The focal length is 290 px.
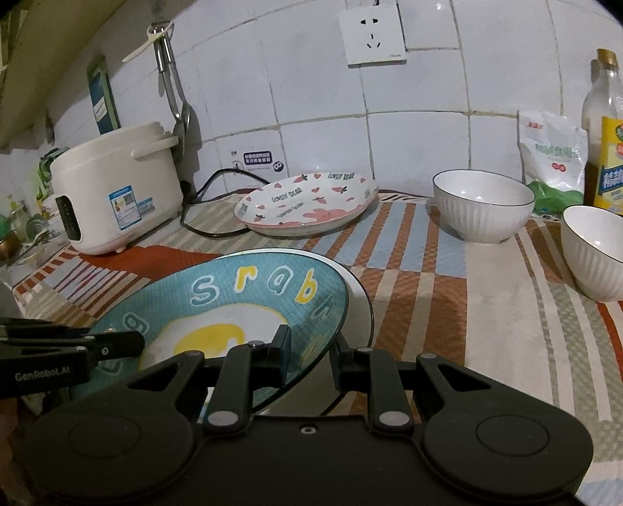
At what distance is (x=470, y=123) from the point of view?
0.321 meters

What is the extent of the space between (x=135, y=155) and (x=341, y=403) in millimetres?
486

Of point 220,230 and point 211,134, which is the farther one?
point 211,134

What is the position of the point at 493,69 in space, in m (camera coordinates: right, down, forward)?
(0.251, -0.270, 0.258)

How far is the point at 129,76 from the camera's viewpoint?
491 mm

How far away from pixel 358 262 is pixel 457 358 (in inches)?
5.60

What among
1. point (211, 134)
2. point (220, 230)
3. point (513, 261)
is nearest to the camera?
point (513, 261)

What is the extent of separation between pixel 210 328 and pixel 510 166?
0.432 meters

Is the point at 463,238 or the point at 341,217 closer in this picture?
the point at 463,238

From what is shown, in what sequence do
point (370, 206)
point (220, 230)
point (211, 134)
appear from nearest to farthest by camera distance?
1. point (370, 206)
2. point (220, 230)
3. point (211, 134)

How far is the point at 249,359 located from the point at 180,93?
598 mm

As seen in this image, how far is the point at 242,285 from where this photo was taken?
22.5 centimetres

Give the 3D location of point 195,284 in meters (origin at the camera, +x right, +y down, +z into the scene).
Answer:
(-0.093, 0.012, 0.230)

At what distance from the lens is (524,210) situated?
213mm

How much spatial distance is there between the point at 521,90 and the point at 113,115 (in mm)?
878

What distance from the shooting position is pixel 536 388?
0.423ft

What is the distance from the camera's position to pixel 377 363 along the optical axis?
0.085 meters

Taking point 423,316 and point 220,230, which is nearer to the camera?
point 423,316

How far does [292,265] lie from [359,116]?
0.300 metres

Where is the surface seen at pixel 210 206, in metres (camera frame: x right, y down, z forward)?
(-0.184, -0.121, 0.522)

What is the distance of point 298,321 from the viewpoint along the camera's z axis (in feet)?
0.595

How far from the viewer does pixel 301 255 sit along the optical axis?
209 mm

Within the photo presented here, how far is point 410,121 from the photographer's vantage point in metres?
0.359
